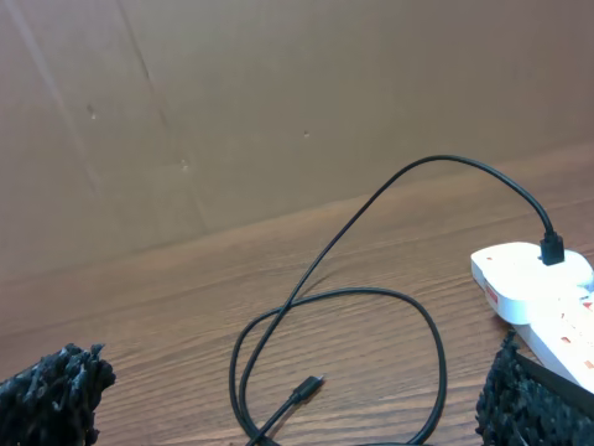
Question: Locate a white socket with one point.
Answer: column 572, row 311

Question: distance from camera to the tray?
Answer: not in this picture

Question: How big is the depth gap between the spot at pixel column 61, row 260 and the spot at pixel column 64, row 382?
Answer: 23.4 inches

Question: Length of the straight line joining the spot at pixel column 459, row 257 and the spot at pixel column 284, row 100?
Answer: 12.6 inches

